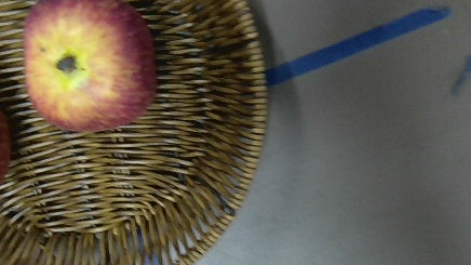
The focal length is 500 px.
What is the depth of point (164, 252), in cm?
29.6
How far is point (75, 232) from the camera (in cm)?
30.1
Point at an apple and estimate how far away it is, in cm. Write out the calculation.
Position in the image: (89, 54)
Opposite edges: (25, 61), (155, 61)
Apparent size = 155 - 25 = 130 px
Actual size ≈ 5.9 cm
Distance from the camera = focal length × actual size / apparent size = 500 × 5.9 / 130 = 22.7 cm
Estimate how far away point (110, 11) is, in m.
0.228
